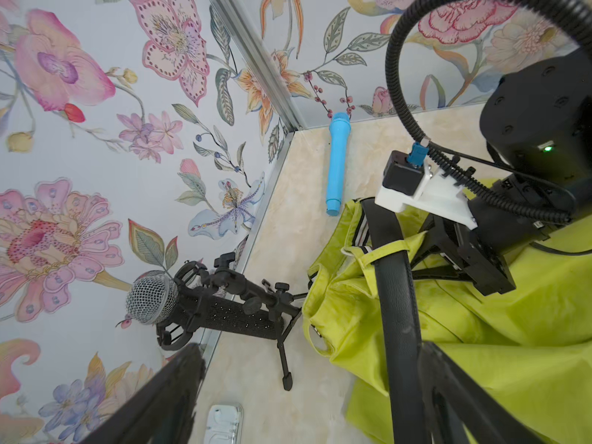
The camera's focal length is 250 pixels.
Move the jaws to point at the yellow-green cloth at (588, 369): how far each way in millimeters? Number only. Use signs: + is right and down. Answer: 211, 95
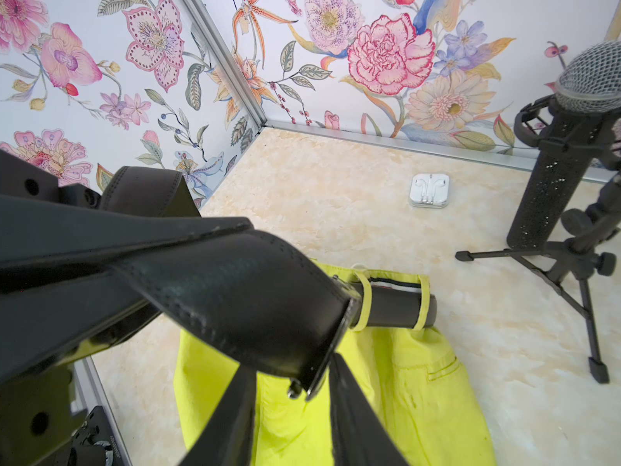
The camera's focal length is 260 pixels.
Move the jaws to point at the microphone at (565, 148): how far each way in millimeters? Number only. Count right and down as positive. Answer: 233, -42
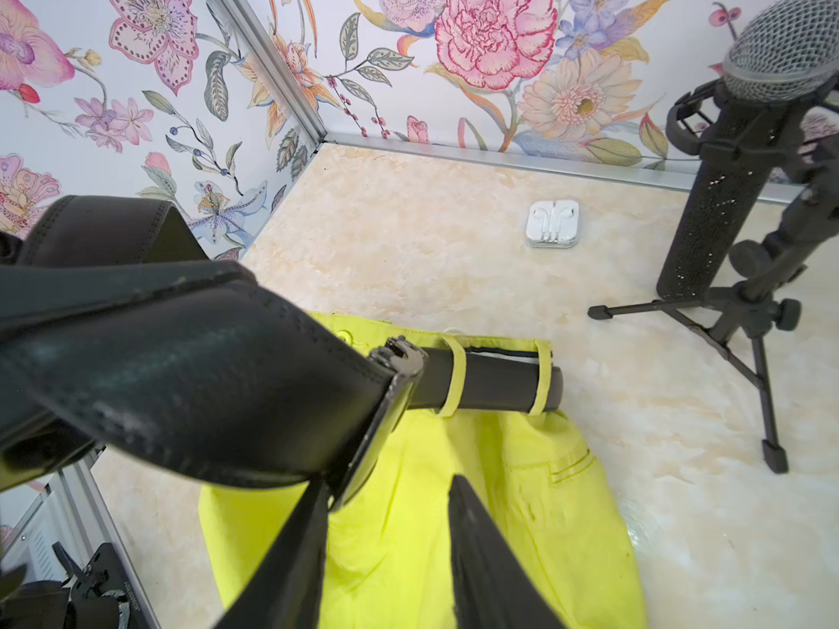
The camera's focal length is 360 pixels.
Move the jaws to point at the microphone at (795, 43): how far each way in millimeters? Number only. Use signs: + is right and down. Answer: 216, -116
